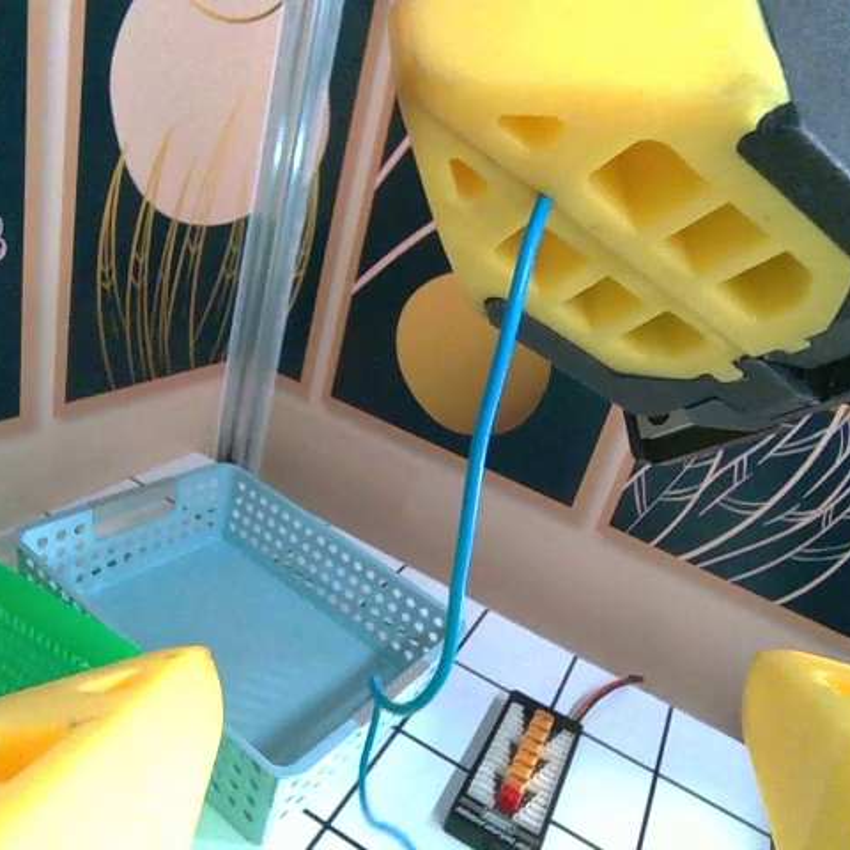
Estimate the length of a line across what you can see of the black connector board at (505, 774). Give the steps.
Real size ≈ 6.8 cm
Endpoints: (475, 759), (557, 800)
Size in the image = √((557 - 475)² + (800 - 759)²) = 92 px
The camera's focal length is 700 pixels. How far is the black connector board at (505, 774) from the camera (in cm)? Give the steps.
Depth = focal length · real size / size in the image = 700 · 6.8 / 92 = 51.7 cm
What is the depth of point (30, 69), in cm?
48.9
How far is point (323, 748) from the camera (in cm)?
42.3
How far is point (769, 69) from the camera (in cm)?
6.7
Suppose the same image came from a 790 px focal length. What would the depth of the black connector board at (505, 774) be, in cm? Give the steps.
Depth = focal length · real size / size in the image = 790 · 6.8 / 92 = 58.4 cm
